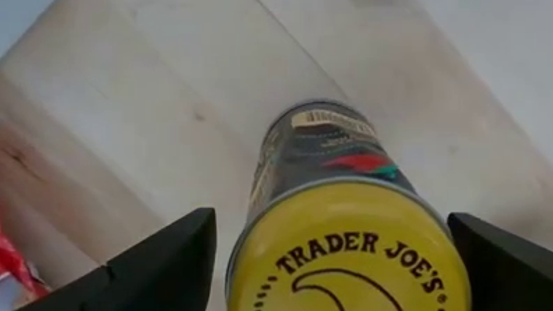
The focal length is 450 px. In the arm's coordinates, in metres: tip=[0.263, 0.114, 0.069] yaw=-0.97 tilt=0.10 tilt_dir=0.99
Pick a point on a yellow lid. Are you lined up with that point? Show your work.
Yellow lid: pixel (348, 276)
Spot straight below the gripper: (334, 228)
Error right in the image: about 0.002 m
Error up in the image: about 0.002 m
Image right, in the arm's axes = (cos(yaw), sin(yaw)) = (cos(-0.97), sin(-0.97)) = (0.565, -0.825)
Image up, in the arm's axes = (-sin(yaw), cos(yaw)) = (0.825, 0.565)
Move = error right * image right + error up * image up = 0.002 * (0.565, -0.825) + 0.002 * (0.825, 0.565) = (0.003, -0.001) m
New position = tip + move = (0.263, 0.114) + (0.003, -0.001) = (0.266, 0.113) m
Distance to move = sqrt(0.003^2 + (-0.001)^2) = 0.003 m
Lined up (within 0.02 m)? 0.003 < 0.02, so yes
